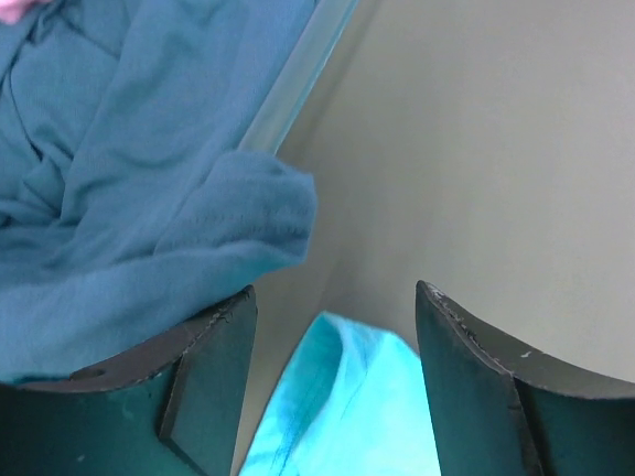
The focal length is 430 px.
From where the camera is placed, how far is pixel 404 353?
0.19m

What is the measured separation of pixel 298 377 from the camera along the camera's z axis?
193mm

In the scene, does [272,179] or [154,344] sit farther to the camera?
[272,179]

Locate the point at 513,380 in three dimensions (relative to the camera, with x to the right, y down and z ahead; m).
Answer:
(0.031, 0.023, 0.067)

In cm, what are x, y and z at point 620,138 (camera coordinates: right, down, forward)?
(15.5, -5.1, 21.3)

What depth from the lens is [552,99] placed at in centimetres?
21.7

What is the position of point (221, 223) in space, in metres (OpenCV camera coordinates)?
(-0.028, -0.004, 0.127)

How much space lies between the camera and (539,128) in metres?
0.21

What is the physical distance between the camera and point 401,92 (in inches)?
8.55

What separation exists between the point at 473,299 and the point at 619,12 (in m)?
0.18

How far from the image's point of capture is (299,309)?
0.20 metres

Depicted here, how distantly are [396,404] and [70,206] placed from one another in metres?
0.16

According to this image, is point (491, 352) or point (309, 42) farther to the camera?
point (309, 42)

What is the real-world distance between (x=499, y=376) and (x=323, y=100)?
17.5 cm

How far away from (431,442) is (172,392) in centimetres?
14.9

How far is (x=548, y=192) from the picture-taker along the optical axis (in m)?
0.21

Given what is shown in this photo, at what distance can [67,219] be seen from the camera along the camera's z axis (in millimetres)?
181

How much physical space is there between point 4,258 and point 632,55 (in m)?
0.30

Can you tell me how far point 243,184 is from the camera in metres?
0.13

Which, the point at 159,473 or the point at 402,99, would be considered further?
the point at 402,99

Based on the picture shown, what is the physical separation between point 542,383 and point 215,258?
8.8 centimetres

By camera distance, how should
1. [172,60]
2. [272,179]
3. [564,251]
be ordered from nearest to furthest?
[272,179] < [172,60] < [564,251]

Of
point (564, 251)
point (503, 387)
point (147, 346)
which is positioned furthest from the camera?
point (564, 251)
